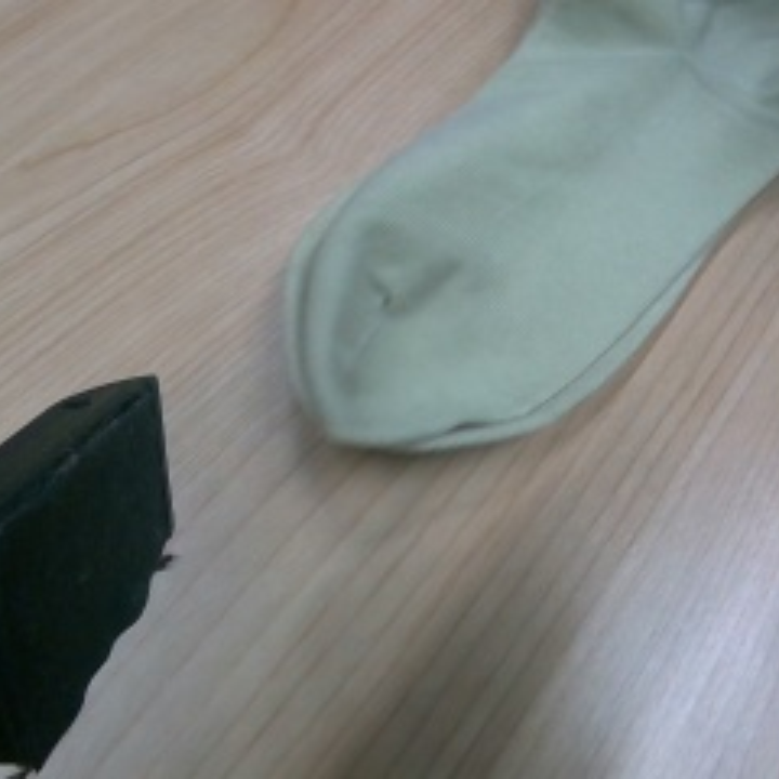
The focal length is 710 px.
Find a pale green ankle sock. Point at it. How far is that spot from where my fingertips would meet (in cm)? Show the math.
Where the fingertips would meet: pixel (479, 436), depth ≈ 11.4 cm
Pale green ankle sock: pixel (559, 212), depth ≈ 17.8 cm
Forward = object depth − fingertip depth = 17.8 − 11.4 = 6.4 cm
Right of the fingertips ≈ 2.6 cm
Down from the fingertips ≈ -5.2 cm
Total distance = √(forward² + right² + down²) = √(6.4² + 2.6² + (-5.2)²) = 8.6 cm
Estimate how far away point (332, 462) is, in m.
0.15
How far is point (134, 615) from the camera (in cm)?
8.4
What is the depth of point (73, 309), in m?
0.16
